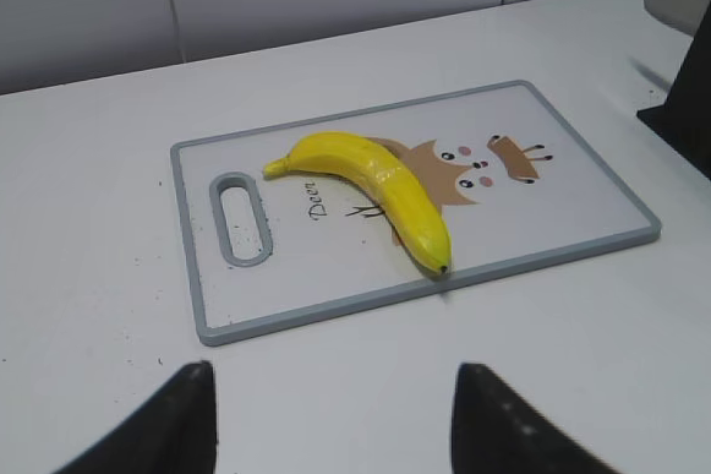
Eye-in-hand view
The z-distance from the camera to the banana is 19.2 in.
The overall length of the cutting board works out to 14.1 in.
Seen from the camera, the cutting board lies at a depth of 18.1 in.
